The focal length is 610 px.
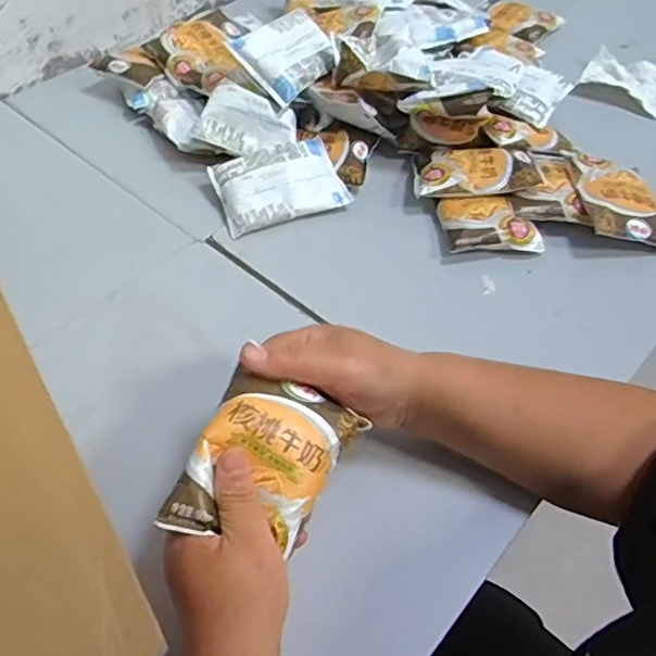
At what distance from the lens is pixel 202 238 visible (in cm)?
62.5

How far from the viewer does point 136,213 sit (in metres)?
0.650

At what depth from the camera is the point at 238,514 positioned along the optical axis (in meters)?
0.343

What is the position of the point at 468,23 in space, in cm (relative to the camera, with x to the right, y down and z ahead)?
(18.6, -40.2, 80.0)

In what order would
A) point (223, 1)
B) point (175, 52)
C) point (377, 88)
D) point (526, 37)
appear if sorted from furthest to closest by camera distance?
point (223, 1) → point (526, 37) → point (175, 52) → point (377, 88)

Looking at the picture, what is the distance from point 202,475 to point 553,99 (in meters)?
0.596

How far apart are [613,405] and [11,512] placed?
37.2 centimetres

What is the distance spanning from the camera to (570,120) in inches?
54.66

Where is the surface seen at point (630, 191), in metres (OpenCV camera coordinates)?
(0.308, -0.139, 0.616)

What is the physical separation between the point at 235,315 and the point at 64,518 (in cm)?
27.3

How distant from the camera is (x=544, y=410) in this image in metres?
0.407

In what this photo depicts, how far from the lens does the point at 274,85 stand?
0.659 meters

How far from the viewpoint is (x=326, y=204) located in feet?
2.107

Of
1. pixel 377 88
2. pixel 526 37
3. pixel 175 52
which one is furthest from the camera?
pixel 526 37

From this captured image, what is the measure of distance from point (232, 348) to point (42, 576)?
267 mm

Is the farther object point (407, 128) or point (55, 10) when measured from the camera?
point (55, 10)

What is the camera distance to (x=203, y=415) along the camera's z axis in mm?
504

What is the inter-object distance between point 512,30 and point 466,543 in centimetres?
74.5

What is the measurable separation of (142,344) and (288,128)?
0.306m

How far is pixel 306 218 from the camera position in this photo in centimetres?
62.9

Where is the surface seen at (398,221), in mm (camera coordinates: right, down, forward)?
(74, -113, 637)

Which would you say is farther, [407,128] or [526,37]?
[526,37]

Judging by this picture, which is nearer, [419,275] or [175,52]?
[419,275]
